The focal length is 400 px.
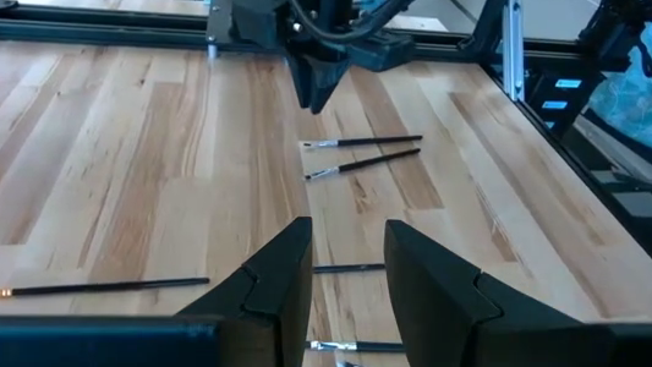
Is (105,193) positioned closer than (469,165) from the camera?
Yes

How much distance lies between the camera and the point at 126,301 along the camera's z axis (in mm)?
273

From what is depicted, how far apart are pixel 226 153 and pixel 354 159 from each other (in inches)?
5.20

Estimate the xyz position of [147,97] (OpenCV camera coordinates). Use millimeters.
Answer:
(-207, -100, 450)

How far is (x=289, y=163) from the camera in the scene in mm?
401

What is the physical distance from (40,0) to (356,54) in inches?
22.08

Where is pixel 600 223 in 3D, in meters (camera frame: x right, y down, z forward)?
(0.275, 0.040, 0.402)

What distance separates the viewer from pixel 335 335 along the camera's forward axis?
0.914 feet

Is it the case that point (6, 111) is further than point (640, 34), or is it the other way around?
point (640, 34)

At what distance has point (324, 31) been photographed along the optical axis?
0.31m

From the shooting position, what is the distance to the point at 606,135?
220.3cm

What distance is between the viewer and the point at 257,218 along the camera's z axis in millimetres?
345

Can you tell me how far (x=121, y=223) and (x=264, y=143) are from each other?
0.528ft

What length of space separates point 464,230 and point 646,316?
15.3 cm

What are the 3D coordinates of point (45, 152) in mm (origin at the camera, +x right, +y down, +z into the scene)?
(-265, -29, 364)

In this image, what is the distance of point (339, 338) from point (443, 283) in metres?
0.23

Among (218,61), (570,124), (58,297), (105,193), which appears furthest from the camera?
(570,124)

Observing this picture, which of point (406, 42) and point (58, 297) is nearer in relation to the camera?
point (58, 297)

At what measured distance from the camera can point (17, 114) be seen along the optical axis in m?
0.40

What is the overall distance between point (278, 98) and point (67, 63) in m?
0.27

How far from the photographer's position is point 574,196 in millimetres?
427

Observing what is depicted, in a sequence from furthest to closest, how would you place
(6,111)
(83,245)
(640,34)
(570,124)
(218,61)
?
(570,124), (640,34), (218,61), (6,111), (83,245)

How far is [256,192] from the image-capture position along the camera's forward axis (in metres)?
0.37
